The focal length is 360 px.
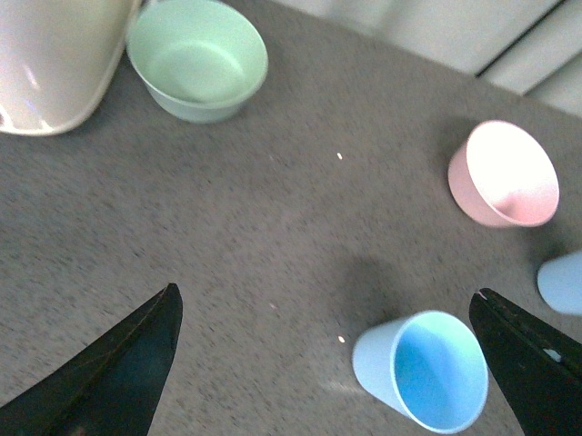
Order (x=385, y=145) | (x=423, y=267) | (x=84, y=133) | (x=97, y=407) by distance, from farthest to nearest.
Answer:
(x=385, y=145) → (x=423, y=267) → (x=84, y=133) → (x=97, y=407)

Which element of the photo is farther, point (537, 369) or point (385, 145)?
point (385, 145)

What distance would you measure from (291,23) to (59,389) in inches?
17.77

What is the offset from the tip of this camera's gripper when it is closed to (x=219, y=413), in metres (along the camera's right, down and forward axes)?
(-0.063, 0.123, 0.172)

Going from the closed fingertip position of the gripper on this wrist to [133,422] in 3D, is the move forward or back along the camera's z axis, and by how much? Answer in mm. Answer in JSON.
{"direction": "back", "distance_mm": 25}

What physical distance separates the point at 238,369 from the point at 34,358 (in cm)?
14.4

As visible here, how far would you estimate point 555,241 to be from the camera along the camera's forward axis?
431 mm

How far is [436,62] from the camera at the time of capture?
1.586ft

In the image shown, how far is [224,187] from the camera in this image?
334 millimetres

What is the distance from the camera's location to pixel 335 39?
0.441 m

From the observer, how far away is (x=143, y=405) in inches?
3.18

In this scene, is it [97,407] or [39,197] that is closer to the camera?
[97,407]

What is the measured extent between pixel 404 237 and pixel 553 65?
0.314 m

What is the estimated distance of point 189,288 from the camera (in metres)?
0.297

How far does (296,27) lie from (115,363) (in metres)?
0.442

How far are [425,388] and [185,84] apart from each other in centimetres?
34.3

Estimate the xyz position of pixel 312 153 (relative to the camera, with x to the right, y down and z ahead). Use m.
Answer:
(0.022, -0.072, 0.376)

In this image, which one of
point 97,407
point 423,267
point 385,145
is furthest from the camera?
point 385,145

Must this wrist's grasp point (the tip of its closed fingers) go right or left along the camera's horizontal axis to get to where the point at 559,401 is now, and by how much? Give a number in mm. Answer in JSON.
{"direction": "right", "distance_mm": 45}

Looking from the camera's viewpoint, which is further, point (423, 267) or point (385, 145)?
point (385, 145)

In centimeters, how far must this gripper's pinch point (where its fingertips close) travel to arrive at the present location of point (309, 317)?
22.6

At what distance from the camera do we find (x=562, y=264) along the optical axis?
1.205 feet

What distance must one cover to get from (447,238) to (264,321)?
0.723ft

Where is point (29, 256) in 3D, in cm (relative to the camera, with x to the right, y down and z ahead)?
(-19.6, 2.5, 27.0)

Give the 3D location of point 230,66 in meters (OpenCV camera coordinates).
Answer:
(-0.062, -0.160, 0.370)

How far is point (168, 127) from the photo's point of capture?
337 mm

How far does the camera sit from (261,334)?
30.2cm
